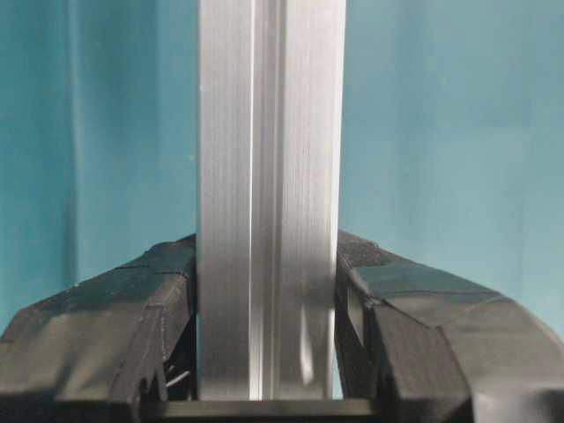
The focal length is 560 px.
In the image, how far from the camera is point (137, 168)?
41.6cm

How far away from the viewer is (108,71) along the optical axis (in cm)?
40.6

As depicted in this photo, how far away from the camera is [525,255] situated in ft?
1.319

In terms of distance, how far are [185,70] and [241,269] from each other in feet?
1.008

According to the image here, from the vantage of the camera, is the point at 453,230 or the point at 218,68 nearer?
the point at 218,68

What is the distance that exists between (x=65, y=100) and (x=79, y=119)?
1.6 cm

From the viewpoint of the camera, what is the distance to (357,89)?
401 millimetres

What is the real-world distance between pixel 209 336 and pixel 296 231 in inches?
1.13

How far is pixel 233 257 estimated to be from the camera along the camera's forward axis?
0.381 ft

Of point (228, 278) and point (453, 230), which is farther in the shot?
point (453, 230)

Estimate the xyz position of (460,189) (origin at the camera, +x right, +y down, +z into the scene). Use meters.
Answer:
(0.136, -0.014, 0.404)

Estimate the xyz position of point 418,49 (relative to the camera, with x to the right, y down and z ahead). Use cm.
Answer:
(10.2, -11.1, 39.1)

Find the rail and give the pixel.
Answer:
(270, 175)

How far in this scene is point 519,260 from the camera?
1.322 feet

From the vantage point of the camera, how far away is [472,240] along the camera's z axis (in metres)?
0.407

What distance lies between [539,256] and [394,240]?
10.3 cm

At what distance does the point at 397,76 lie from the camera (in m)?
0.397
